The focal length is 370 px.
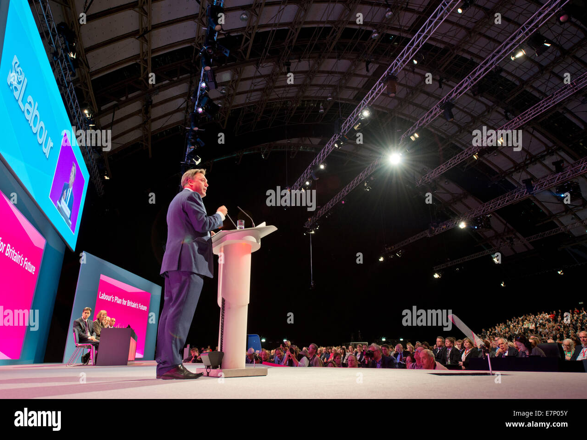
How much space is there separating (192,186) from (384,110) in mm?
11276

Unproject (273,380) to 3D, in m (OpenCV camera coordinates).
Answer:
(-0.10, 0.76, 1.74)

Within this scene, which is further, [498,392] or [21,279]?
[21,279]

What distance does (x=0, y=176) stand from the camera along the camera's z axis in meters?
4.51

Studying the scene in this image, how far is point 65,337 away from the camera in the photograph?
8207mm

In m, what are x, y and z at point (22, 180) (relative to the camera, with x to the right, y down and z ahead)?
(-2.65, -0.38, 3.60)

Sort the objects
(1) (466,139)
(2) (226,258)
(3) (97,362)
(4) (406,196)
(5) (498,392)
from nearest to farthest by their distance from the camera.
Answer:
1. (5) (498,392)
2. (2) (226,258)
3. (3) (97,362)
4. (1) (466,139)
5. (4) (406,196)

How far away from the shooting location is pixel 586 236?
44.0 feet

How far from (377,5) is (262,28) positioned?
8.87 ft

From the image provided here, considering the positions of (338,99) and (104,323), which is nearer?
(104,323)

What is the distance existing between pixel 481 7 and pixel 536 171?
21.8ft

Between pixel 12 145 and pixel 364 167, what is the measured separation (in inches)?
520

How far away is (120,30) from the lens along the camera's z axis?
7.23 meters

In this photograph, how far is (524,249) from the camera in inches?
610

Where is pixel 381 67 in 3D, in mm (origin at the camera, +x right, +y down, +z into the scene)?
(2499, -4341, 10549)

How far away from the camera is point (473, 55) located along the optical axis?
9.72 metres

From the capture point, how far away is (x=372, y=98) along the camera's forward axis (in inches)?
343

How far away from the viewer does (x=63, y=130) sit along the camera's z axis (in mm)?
5126

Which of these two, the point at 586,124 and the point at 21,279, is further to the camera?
the point at 586,124

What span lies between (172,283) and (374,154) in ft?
44.5

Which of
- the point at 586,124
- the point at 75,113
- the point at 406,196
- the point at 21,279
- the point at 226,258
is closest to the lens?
the point at 226,258

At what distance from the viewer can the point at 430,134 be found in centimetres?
1273

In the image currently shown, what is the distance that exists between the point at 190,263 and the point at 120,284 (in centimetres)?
803
